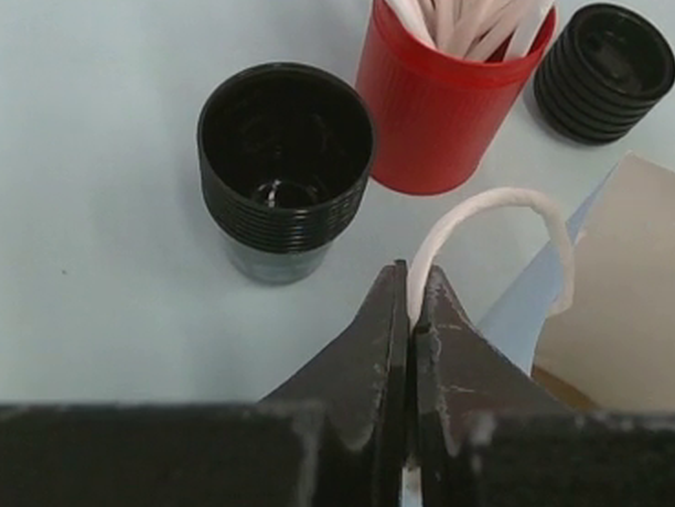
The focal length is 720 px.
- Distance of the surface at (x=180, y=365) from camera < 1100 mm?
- Yep
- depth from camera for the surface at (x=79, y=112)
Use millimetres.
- Around 506 mm
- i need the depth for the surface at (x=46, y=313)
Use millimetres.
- Around 451 mm
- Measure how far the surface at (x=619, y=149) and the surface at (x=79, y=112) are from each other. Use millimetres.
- Around 407 mm
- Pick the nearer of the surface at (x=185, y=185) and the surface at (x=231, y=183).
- The surface at (x=231, y=183)
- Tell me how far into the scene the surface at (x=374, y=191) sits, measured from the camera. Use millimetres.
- Around 512 mm
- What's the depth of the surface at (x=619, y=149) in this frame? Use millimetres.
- Around 553 mm
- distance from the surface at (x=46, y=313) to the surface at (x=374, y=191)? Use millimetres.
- Around 223 mm
